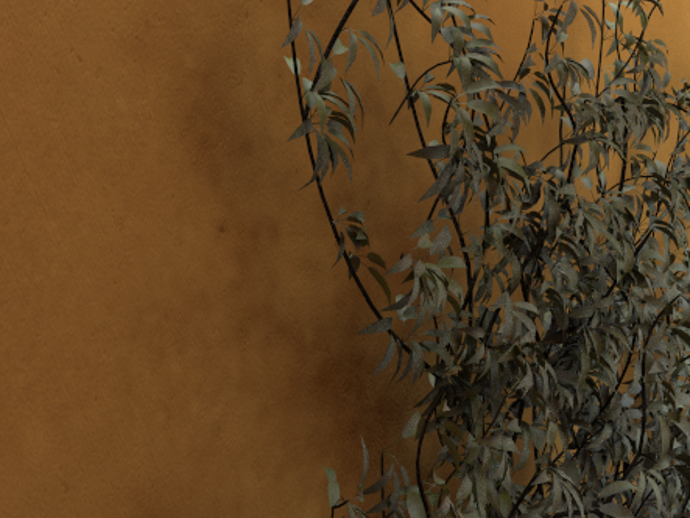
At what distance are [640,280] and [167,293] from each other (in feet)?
3.38

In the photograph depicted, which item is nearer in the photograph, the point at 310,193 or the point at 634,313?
the point at 310,193

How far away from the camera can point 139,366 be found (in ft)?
6.85

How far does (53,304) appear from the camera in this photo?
195 cm

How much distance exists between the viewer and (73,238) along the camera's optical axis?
6.50 feet

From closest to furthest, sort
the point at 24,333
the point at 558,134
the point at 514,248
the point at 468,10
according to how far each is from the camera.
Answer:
the point at 24,333, the point at 514,248, the point at 468,10, the point at 558,134

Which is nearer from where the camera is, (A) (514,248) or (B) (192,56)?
(B) (192,56)

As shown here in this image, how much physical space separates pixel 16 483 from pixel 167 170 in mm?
522

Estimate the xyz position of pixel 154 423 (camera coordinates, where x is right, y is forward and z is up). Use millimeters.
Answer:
(-284, 2119, -249)

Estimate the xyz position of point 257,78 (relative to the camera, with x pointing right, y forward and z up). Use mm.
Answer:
(-142, 2309, 297)

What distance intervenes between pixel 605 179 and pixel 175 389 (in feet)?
4.85

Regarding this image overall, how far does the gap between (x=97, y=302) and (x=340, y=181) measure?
2.06ft

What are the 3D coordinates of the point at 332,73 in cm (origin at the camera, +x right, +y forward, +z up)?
(-2, 216, 29)

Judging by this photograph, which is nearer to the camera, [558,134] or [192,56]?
[192,56]

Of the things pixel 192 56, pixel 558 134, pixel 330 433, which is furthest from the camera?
pixel 558 134

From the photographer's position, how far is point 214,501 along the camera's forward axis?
2232 millimetres

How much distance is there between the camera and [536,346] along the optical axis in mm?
2581

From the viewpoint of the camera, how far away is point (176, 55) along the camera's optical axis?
2.15 meters

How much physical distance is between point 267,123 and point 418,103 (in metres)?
0.48

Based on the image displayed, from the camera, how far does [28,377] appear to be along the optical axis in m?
1.92

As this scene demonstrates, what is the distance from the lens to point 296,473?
2.41 metres

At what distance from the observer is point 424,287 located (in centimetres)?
213

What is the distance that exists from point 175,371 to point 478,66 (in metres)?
0.79
